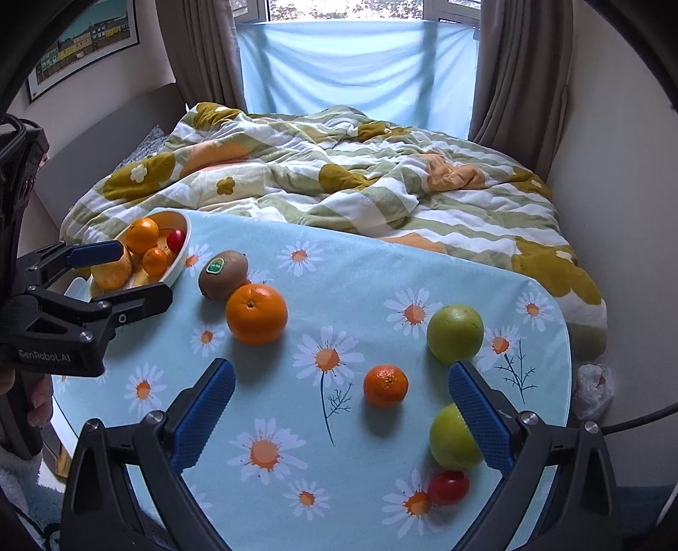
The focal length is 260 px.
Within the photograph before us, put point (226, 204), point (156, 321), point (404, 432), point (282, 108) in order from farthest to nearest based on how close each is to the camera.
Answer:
point (282, 108) → point (226, 204) → point (156, 321) → point (404, 432)

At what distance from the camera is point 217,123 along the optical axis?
0.82 metres

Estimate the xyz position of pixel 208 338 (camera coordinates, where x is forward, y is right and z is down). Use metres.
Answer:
(0.245, -0.137, 0.051)

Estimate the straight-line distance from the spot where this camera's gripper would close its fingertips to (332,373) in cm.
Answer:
10.1

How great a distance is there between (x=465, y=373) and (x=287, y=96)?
1.66 m

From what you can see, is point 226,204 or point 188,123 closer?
point 226,204

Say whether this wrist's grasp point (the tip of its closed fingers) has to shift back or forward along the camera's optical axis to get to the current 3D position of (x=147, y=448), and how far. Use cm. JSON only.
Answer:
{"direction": "back", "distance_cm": 8.0}

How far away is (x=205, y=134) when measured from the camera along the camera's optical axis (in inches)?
33.44

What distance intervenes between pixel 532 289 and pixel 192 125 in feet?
4.28

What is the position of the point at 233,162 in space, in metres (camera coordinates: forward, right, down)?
(0.799, -0.379, -0.458)

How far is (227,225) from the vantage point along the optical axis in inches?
13.82

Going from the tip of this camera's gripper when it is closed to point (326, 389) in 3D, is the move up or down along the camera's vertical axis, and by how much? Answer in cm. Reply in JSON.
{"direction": "down", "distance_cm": 4.9}

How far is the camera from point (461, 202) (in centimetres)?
67.1

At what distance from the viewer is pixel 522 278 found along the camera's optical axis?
27.5 centimetres

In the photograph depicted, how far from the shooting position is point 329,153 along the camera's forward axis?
86.2 centimetres

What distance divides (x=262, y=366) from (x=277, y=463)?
3.57 inches

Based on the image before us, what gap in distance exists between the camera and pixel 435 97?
101.7 centimetres

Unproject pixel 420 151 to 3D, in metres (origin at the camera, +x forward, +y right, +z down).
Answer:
(0.797, 0.288, -0.487)

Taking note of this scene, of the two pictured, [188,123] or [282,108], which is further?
[282,108]

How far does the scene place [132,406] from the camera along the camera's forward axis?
0.19 m

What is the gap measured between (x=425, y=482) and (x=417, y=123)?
1.50 metres

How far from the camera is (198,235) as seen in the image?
0.34m

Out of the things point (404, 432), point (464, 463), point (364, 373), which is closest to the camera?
point (464, 463)

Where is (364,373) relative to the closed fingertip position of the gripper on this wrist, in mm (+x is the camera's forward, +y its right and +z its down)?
(92, 21, 37)

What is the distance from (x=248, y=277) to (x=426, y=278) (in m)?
0.20

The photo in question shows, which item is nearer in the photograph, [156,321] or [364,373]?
[364,373]

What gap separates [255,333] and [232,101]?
1.56 metres
